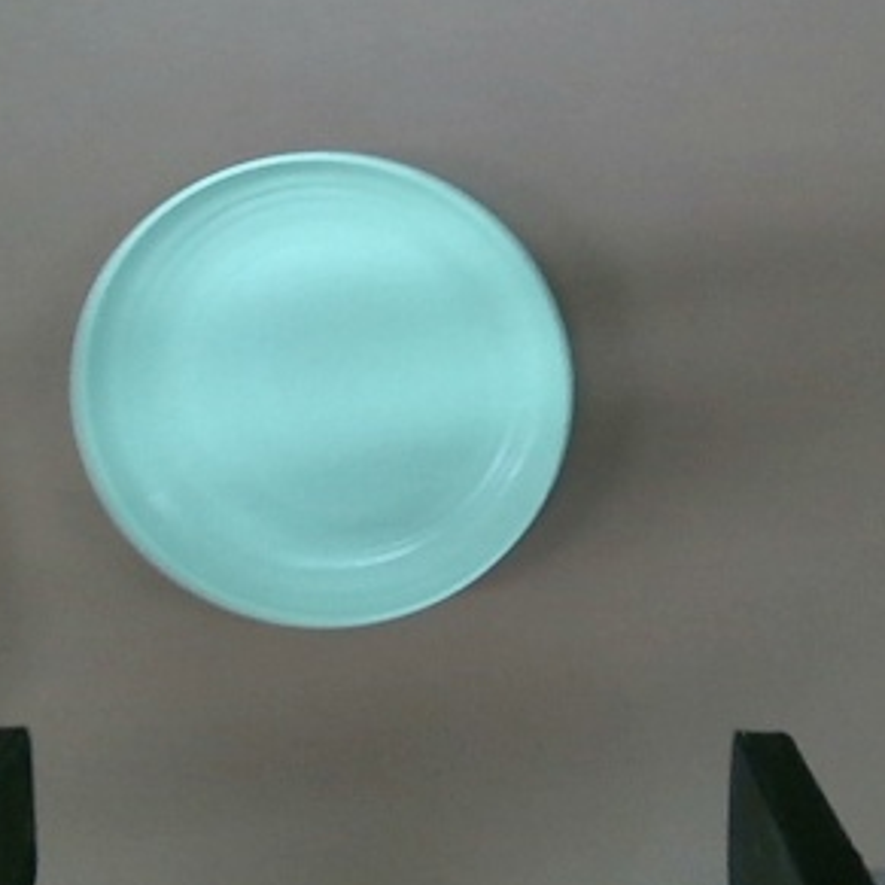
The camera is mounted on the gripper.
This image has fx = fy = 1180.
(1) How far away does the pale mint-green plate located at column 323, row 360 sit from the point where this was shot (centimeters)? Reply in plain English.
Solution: The distance between the lens and the pale mint-green plate located at column 323, row 360 is 49.2 cm.
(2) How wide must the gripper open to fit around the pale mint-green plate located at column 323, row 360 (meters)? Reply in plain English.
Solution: To fit around the pale mint-green plate located at column 323, row 360, the fingers should spread 0.199 m.
